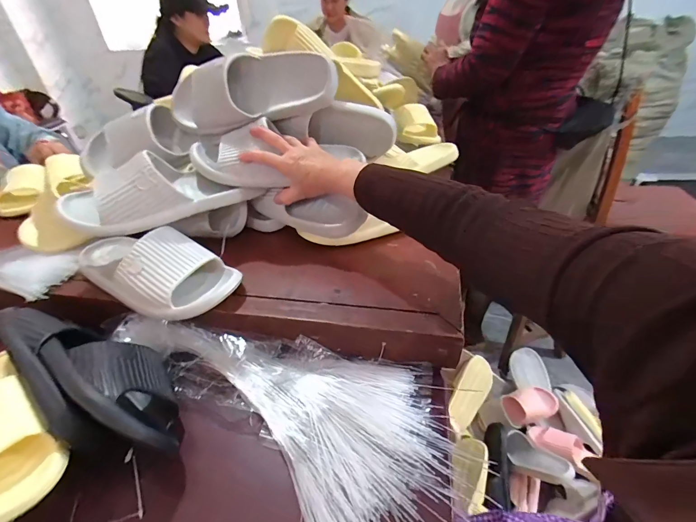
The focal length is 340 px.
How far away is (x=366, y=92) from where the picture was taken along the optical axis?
62.9 centimetres

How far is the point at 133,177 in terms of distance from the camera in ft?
1.537

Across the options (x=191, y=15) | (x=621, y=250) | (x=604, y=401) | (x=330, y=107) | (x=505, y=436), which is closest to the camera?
(x=604, y=401)

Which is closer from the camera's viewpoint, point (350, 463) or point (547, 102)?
point (350, 463)

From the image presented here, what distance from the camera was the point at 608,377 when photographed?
189 mm

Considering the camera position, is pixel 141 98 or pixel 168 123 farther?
pixel 141 98

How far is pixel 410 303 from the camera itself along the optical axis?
0.457 metres

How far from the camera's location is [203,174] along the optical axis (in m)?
0.541

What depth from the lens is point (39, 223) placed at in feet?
1.901

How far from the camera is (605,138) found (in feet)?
3.938

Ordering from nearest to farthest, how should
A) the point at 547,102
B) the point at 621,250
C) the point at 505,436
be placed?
the point at 621,250, the point at 547,102, the point at 505,436

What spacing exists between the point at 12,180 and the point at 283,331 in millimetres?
769

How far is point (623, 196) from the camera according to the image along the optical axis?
5.369 ft

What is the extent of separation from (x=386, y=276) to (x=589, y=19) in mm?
757

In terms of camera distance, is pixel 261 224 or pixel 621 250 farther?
pixel 261 224

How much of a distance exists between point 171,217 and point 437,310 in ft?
1.305

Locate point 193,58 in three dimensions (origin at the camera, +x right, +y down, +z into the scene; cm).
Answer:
(-68.5, -89.8, 152.7)

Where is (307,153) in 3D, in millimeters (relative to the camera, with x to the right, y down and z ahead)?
(-63, -169, 539)

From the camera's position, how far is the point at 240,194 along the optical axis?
0.536 meters

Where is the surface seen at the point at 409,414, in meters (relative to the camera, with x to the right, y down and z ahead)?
(0.071, 0.179, 0.401)

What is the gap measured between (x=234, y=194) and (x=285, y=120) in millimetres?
165

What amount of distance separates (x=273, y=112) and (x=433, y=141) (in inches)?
14.58

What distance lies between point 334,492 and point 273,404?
0.121 meters
